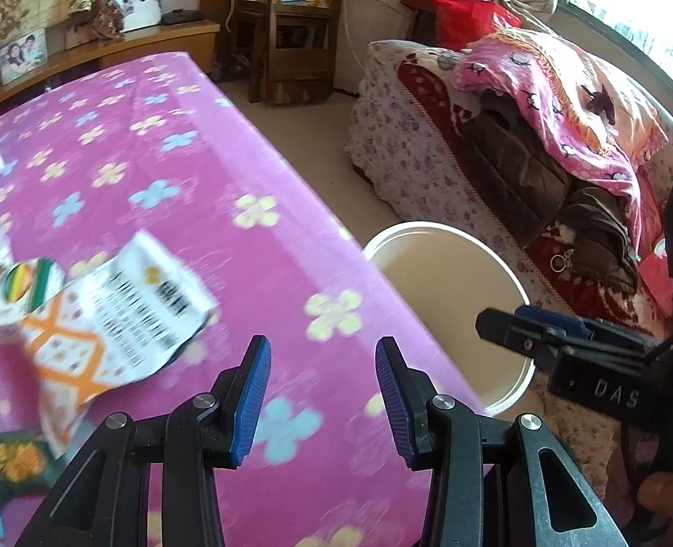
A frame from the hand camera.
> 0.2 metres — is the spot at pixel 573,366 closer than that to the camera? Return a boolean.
true
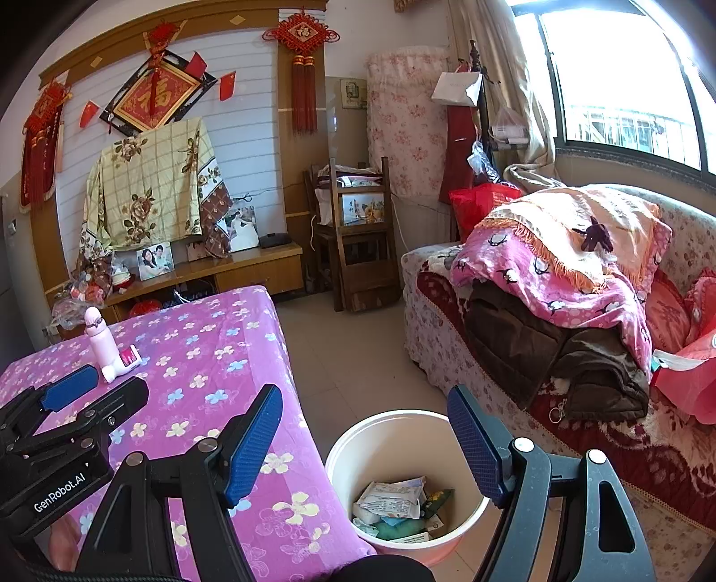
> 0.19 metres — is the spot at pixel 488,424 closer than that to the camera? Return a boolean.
true
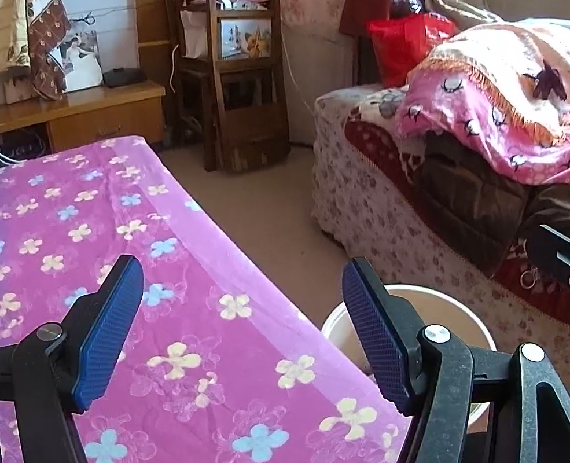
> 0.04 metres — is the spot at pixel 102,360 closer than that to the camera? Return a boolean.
false
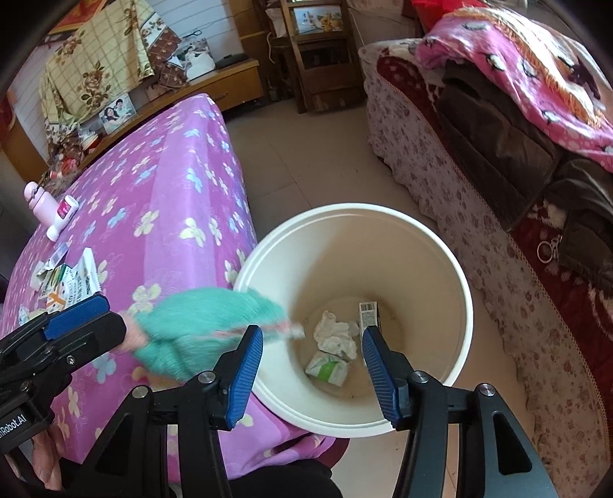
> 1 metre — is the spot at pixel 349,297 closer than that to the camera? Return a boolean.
true
